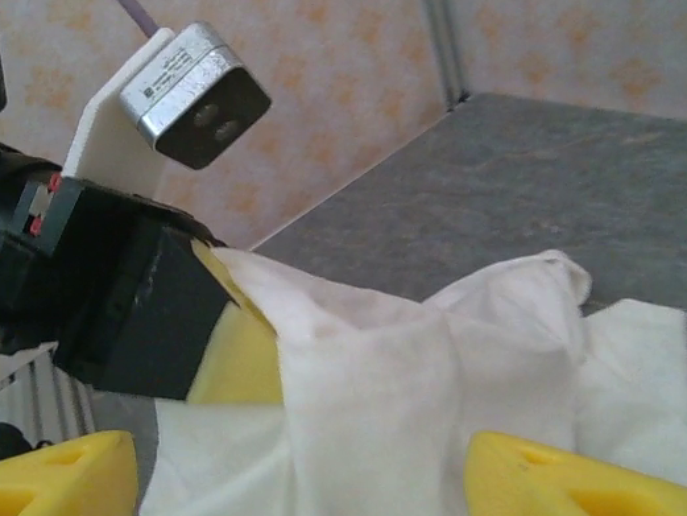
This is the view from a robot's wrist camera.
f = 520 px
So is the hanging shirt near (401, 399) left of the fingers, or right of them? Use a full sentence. For alignment with the hanging shirt near (401, 399), the direction of travel is right.
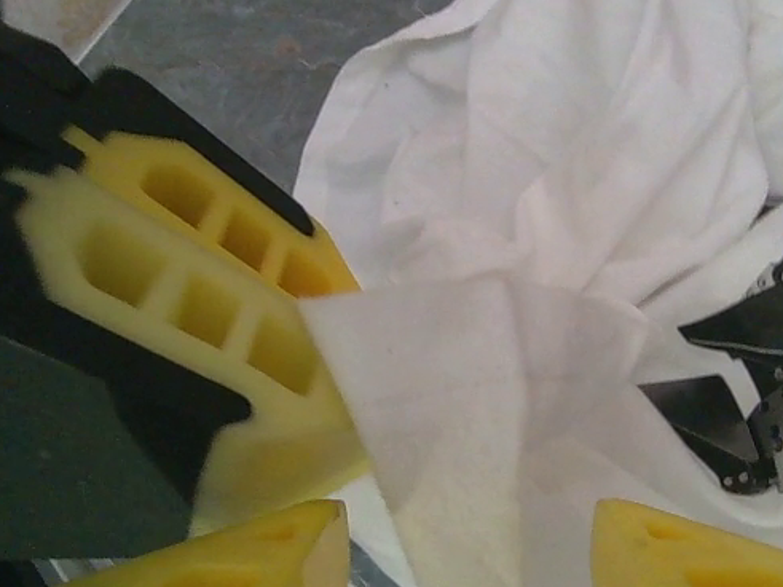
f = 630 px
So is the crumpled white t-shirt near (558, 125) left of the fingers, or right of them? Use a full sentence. For alignment with the crumpled white t-shirt near (558, 125), the direction of travel is right.
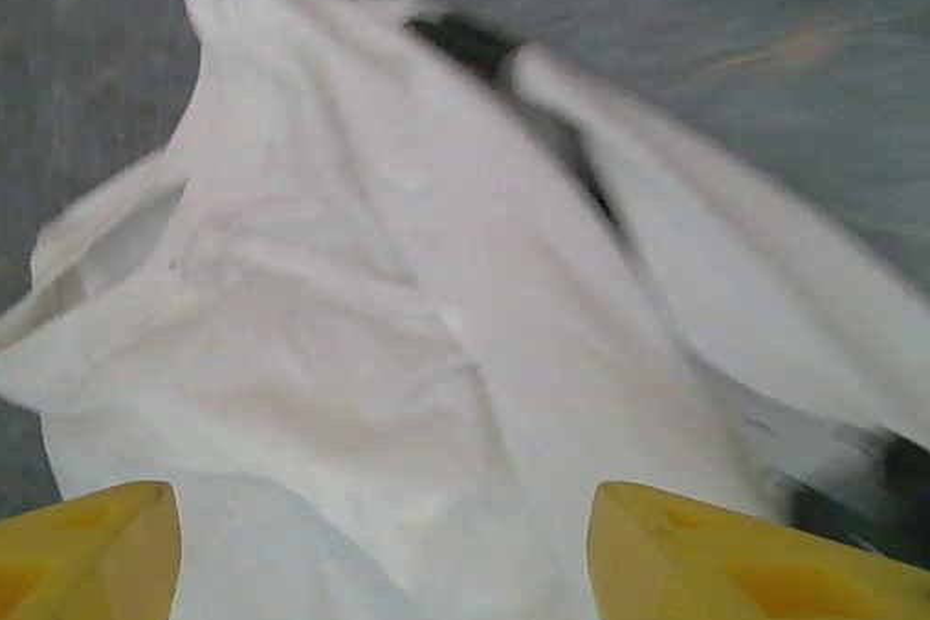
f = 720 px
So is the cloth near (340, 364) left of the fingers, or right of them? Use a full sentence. For alignment with the cloth near (340, 364), the direction of travel is left.
